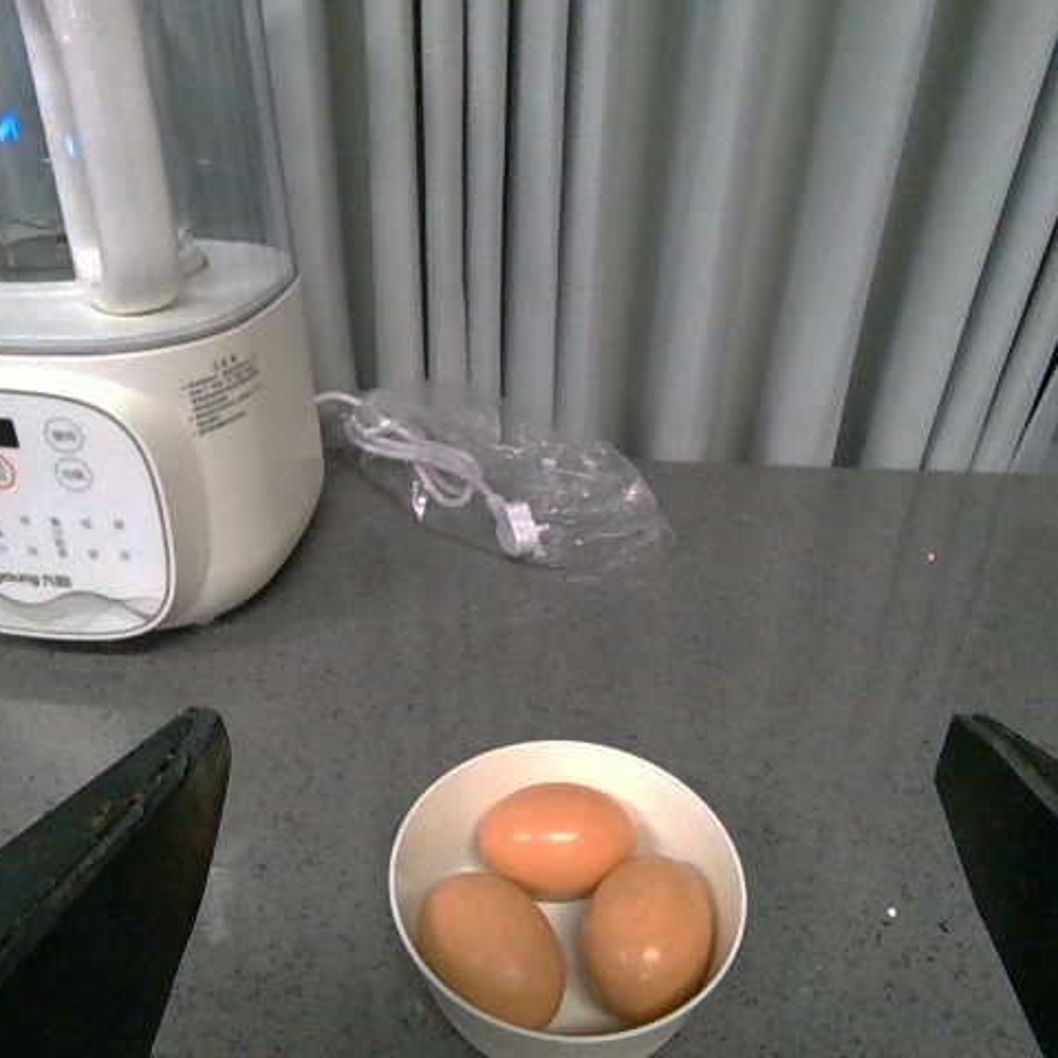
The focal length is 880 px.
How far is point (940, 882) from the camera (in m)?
0.344
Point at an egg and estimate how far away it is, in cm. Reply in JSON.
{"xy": [556, 838], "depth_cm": 30.7}
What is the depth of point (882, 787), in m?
0.386
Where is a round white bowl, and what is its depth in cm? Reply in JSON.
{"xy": [413, 847], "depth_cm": 30.3}
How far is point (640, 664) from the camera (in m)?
0.459
